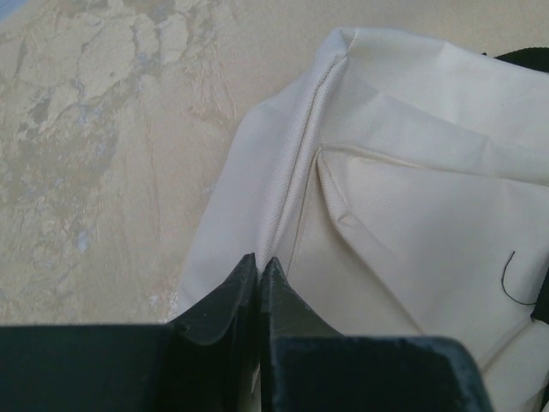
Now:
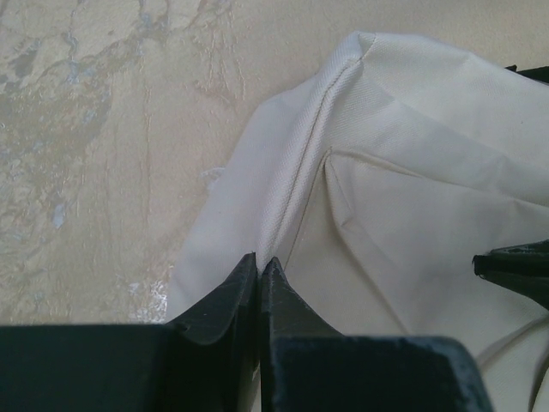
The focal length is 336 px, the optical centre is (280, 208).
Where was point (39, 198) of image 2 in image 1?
[63, 228]
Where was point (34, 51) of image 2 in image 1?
[48, 99]
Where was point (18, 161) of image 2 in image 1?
[43, 197]
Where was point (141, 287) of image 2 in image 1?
[159, 299]
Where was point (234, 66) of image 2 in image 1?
[224, 90]
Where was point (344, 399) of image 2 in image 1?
on the gripper
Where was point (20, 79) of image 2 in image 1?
[38, 125]
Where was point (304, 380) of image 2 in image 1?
on the gripper
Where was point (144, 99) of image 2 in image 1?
[147, 130]
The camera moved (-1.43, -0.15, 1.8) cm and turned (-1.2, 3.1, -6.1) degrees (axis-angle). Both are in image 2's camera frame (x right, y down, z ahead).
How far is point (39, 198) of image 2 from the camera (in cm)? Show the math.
In image 1: (63, 228)
Lens distortion: small
With the camera's turn undone = (63, 228) rotated by (1.2, -3.1, 6.1) degrees = (36, 197)
Disparity in x = 36 - 39 = -3 px, too small to triangulate
Estimated depth ~ 22.0 cm
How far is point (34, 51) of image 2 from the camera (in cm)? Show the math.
In image 1: (48, 99)
Lens distortion: small
With the camera's turn undone = (48, 99) rotated by (1.2, -3.1, 6.1) degrees = (32, 60)
Disparity in y = 60 - 51 = 9 px, too small to triangulate
Estimated depth ~ 23.6 cm
